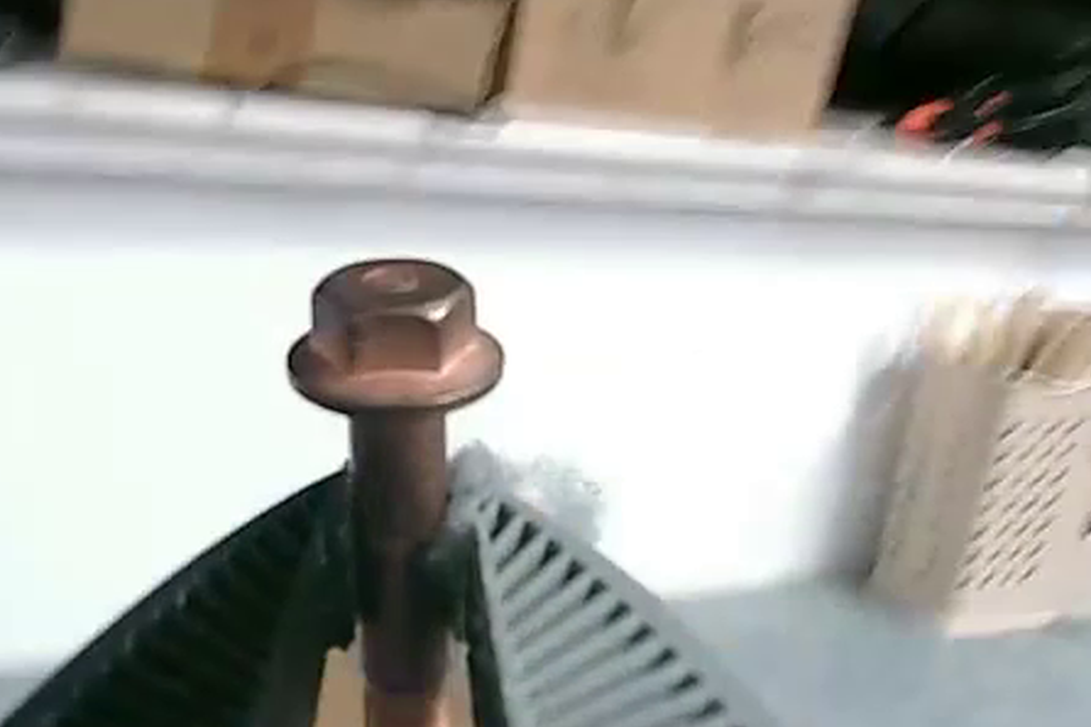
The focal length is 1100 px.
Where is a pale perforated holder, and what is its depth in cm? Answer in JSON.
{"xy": [1018, 468], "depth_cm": 59.8}
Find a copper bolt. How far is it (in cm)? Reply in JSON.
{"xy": [397, 476], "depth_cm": 11.7}
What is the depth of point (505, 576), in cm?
10.8
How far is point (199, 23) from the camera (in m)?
0.476
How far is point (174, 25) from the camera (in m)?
0.475
